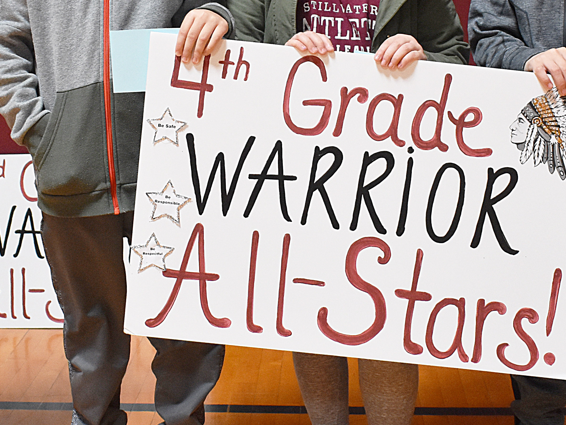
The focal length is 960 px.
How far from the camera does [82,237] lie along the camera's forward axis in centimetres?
186

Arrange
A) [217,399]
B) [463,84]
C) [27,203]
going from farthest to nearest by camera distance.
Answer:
[27,203] → [217,399] → [463,84]

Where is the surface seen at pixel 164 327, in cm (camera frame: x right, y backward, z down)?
(-22, -177, 21)

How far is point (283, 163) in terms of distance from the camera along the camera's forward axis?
5.70 ft

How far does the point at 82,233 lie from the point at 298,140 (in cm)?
47

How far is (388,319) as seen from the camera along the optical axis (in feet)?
5.75

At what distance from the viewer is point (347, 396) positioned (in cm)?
197

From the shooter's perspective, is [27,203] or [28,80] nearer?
[28,80]

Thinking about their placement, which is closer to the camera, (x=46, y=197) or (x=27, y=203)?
(x=46, y=197)

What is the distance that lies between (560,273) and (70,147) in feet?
3.01

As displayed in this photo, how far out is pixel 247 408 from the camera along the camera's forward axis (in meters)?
2.50

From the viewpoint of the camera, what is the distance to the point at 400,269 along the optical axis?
175 cm

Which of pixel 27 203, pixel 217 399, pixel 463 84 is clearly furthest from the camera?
pixel 27 203

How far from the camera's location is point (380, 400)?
1.91 metres

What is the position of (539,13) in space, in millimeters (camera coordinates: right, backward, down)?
(479, -1797, -372)

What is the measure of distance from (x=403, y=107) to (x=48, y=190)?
68 centimetres

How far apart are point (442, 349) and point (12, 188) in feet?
5.82

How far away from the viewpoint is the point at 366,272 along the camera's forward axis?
1.75 meters

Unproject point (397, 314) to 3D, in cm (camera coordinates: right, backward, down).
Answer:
(21, -175, 18)

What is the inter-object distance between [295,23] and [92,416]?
0.90 meters

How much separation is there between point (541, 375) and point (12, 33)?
1.15 metres

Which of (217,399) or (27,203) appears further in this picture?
(27,203)

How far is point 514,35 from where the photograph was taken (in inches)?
72.0
